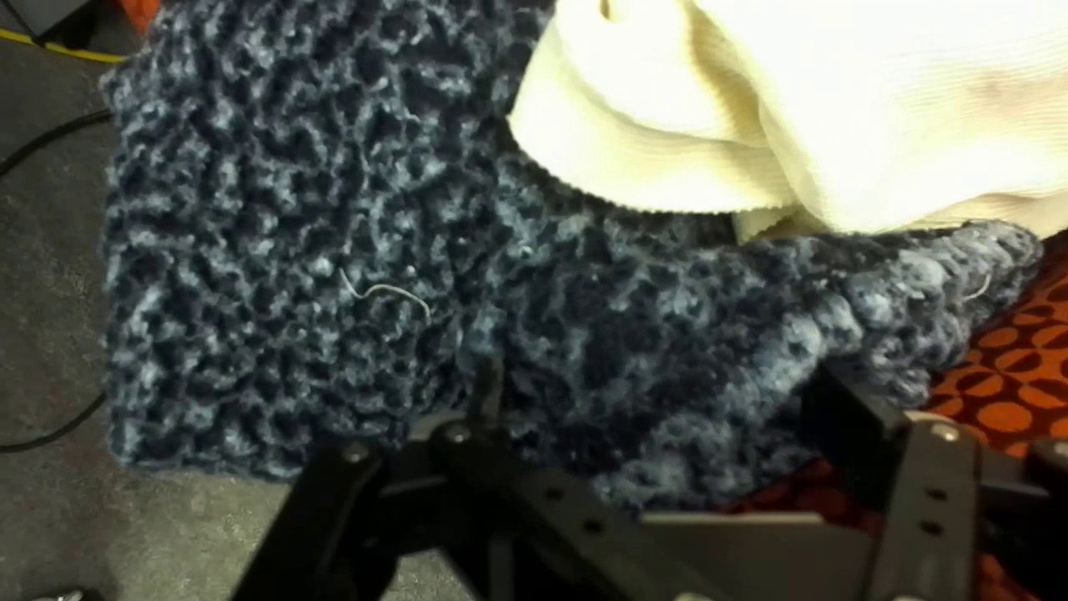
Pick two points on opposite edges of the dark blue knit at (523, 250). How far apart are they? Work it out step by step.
True span ≈ 28.3 cm
Endpoints: (105, 213), (1018, 295)
Apparent span = √((1018 − 105)² + (295 − 213)²) = 917 px
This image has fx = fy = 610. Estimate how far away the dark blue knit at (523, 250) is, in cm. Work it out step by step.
Depth = focal length × true span / apparent span = 610 × 28.3 / 917 = 18.8 cm
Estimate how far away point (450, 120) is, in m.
0.174
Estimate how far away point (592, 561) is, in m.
0.079
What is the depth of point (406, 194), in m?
0.177
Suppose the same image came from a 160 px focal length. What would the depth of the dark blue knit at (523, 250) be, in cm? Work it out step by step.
Depth = focal length × true span / apparent span = 160 × 28.3 / 917 = 4.9 cm
